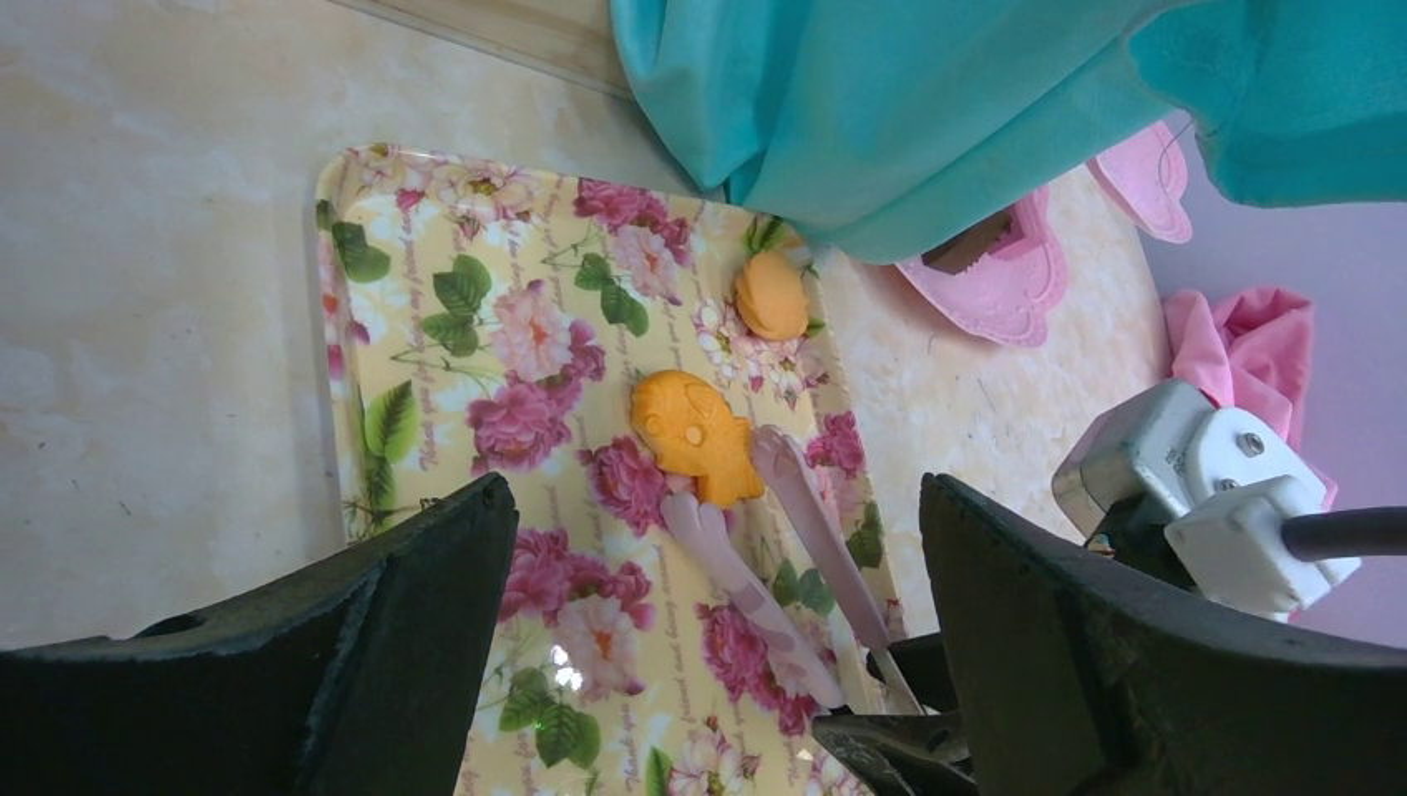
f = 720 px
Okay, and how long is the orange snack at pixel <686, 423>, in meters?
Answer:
Around 0.065m, longest side.
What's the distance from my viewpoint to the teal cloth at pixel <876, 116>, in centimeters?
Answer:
22.6cm.
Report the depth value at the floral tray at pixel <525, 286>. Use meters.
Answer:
The floral tray at pixel <525, 286> sits about 0.254m away.
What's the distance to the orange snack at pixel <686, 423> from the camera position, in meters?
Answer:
Maybe 0.268m.
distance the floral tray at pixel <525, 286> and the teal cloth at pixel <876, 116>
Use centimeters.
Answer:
~13.1cm
